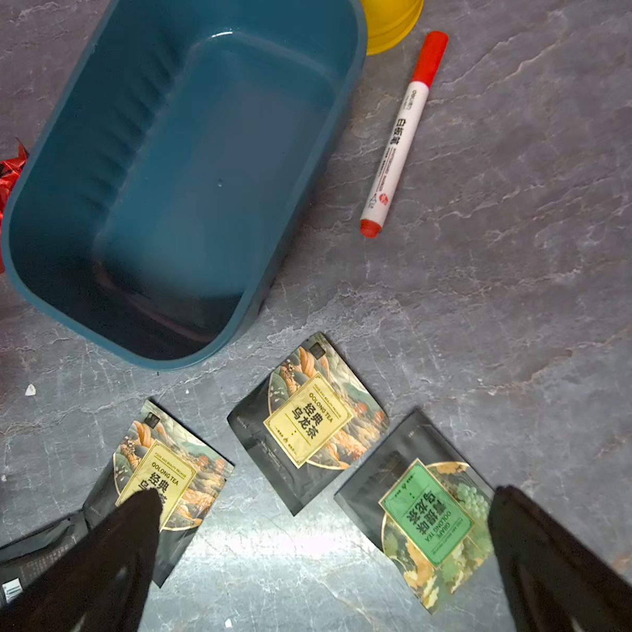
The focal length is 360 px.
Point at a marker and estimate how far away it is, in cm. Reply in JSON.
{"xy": [395, 156], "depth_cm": 24.6}
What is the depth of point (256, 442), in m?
0.247
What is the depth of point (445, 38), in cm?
25.2
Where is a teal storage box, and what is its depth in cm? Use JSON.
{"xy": [159, 198], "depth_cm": 27.4}
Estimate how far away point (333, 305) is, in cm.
25.6
